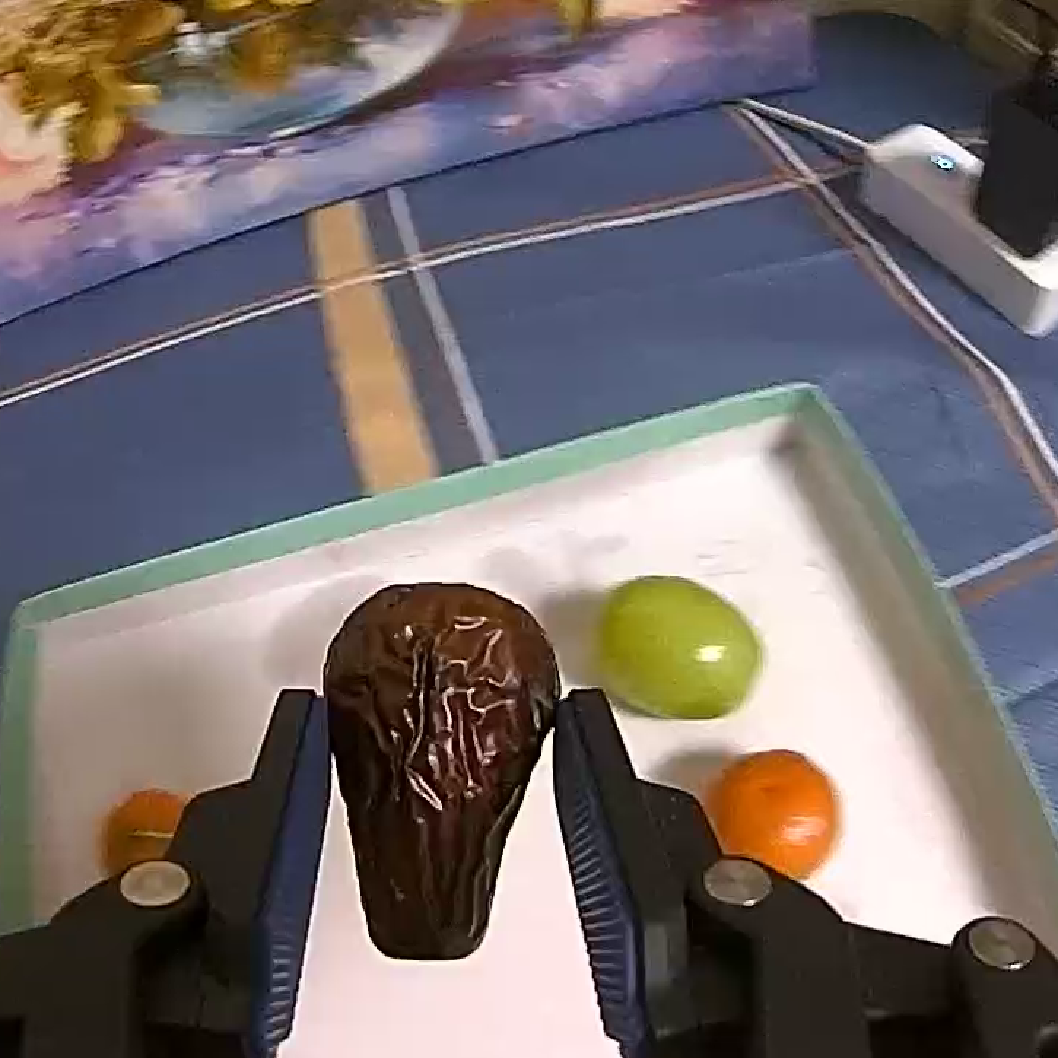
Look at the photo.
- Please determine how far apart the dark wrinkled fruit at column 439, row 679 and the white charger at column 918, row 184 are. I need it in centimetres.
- 35.4 centimetres
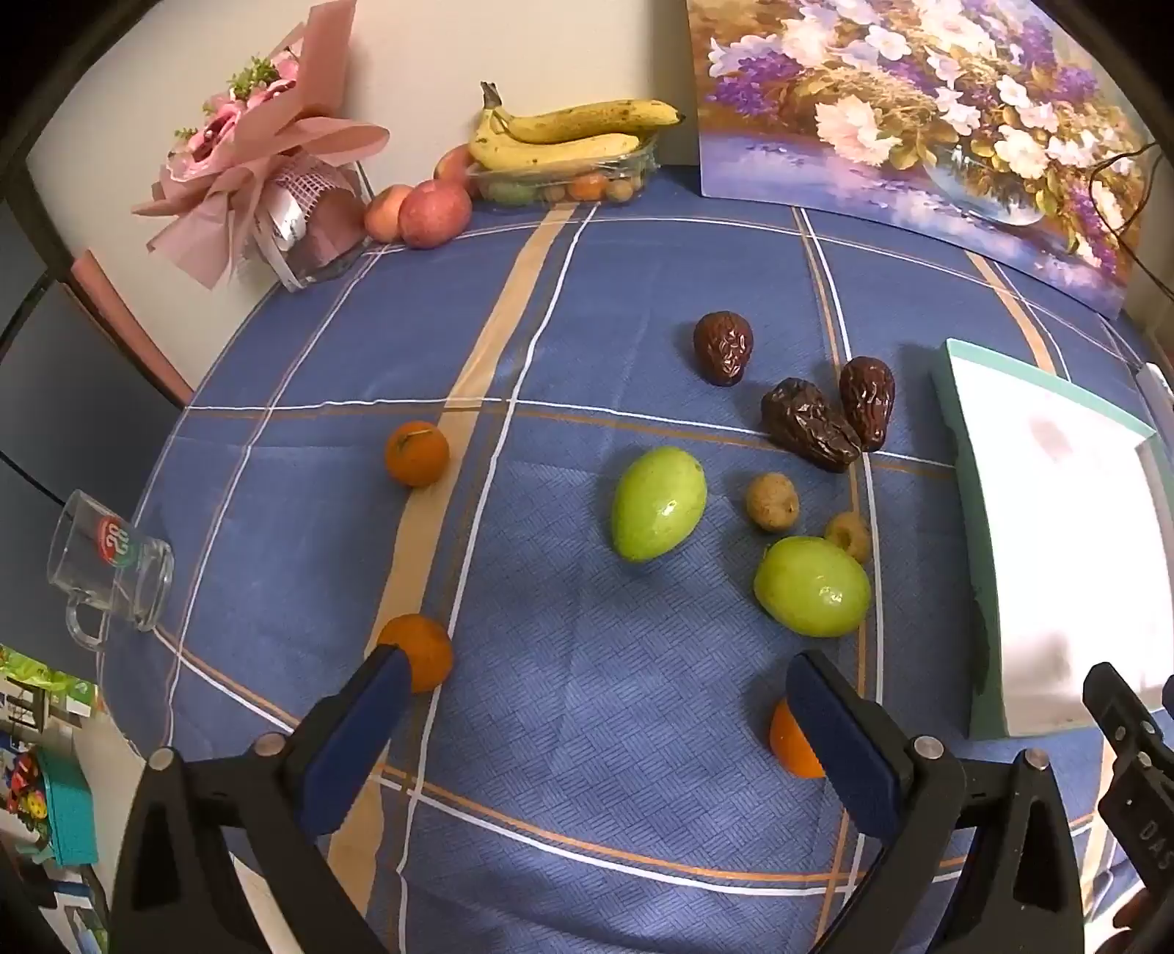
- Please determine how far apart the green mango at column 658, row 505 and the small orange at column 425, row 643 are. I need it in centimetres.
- 11.3 centimetres
